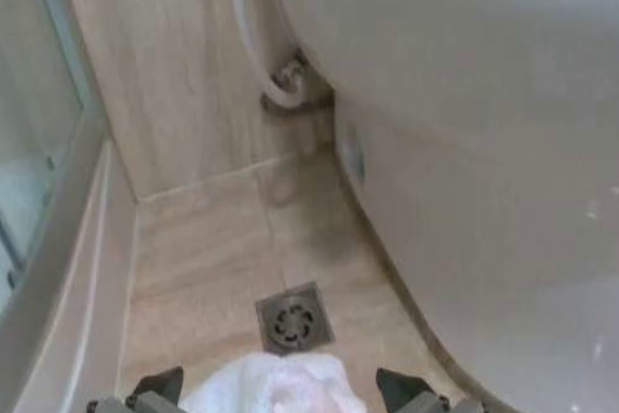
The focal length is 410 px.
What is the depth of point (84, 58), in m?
0.71
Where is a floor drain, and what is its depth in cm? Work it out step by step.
Location: (293, 317)
Edges: (259, 332), (325, 311)
Span in pixels = √((325 − 259)² + (332 − 311)²) = 69 px
Actual span ≈ 9.2 cm
Distance from the camera = focal length × actual span / span in pixels = 410 × 9.2 / 69 = 54.7 cm
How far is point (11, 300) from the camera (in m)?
0.43
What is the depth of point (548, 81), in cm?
23.3
